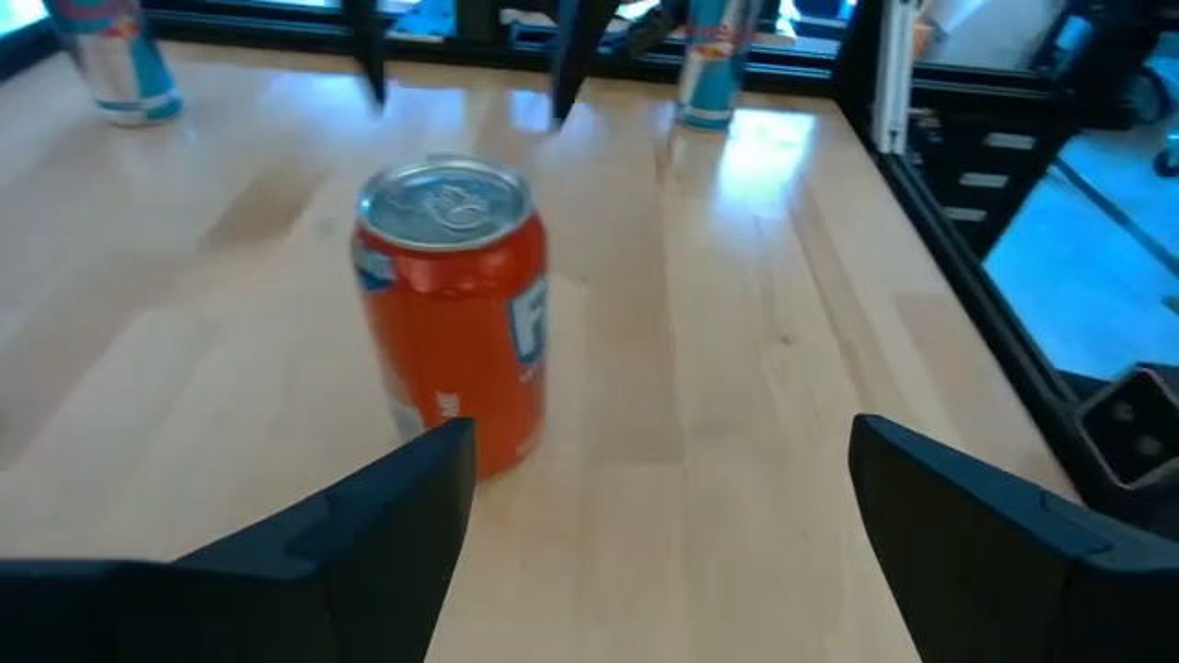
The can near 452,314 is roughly 6 cm across.
